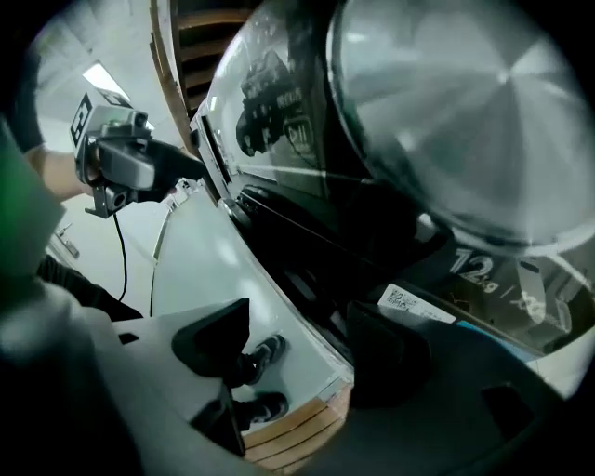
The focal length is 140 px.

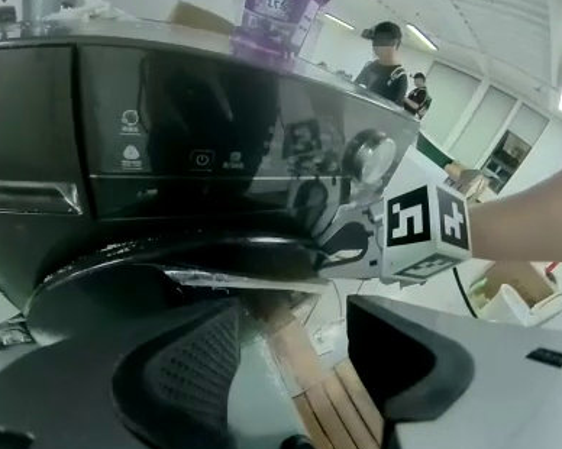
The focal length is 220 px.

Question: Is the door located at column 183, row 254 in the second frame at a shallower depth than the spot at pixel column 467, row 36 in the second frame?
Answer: yes

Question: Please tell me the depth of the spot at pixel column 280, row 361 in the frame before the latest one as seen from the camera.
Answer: 51 centimeters, roughly.

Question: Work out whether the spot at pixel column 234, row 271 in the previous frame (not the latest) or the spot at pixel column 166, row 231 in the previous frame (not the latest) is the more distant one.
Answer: I think the spot at pixel column 166, row 231 in the previous frame (not the latest).

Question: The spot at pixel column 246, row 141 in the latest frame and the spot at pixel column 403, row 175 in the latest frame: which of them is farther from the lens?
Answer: The spot at pixel column 403, row 175 in the latest frame is farther.

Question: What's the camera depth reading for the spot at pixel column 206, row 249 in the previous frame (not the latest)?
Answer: Roughly 133 centimeters from the viewpoint.

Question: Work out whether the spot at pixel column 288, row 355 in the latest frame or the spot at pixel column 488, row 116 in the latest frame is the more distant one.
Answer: The spot at pixel column 488, row 116 in the latest frame, it's more distant.

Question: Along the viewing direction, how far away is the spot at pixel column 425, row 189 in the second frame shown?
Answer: Around 18 centimeters.

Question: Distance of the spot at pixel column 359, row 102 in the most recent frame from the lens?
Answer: The spot at pixel column 359, row 102 in the most recent frame sits about 18 centimeters away.

